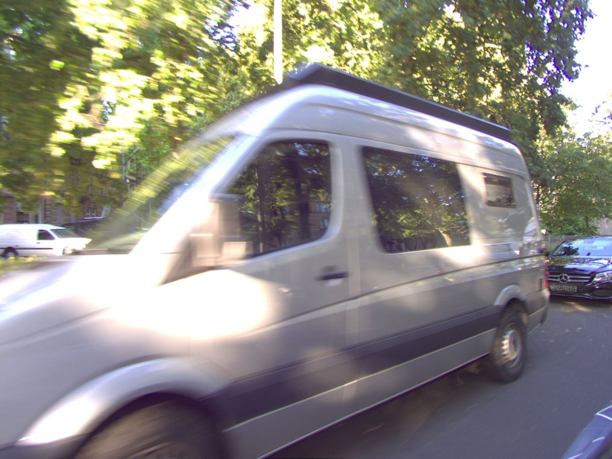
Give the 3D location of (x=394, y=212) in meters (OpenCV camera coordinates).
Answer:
(0.68, -0.13, 2.92)

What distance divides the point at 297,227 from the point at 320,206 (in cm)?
54

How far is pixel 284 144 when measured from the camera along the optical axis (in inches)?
102

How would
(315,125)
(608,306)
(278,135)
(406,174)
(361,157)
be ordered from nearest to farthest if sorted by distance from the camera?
(278,135) < (315,125) < (361,157) < (406,174) < (608,306)

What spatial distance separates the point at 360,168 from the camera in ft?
8.83

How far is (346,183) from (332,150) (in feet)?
0.80

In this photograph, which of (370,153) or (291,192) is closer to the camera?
(291,192)

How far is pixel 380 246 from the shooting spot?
269 cm

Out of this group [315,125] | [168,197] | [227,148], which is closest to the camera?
[227,148]

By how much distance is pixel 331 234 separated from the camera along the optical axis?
2.42 meters

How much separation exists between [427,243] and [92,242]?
2.34m

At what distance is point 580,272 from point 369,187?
7.65 meters

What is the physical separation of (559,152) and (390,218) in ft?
47.9

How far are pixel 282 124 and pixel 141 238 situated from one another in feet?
3.44

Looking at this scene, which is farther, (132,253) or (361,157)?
(361,157)

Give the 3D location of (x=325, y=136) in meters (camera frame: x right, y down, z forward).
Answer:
(0.13, -0.60, 2.54)

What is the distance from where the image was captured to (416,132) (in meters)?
3.25

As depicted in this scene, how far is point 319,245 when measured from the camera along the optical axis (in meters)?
2.37

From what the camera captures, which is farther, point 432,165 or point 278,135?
point 432,165

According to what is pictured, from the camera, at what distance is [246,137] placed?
216 centimetres

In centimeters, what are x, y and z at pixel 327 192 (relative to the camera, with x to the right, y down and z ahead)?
(15, -25, 261)

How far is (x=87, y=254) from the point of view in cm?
198

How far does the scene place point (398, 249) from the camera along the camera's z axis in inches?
112
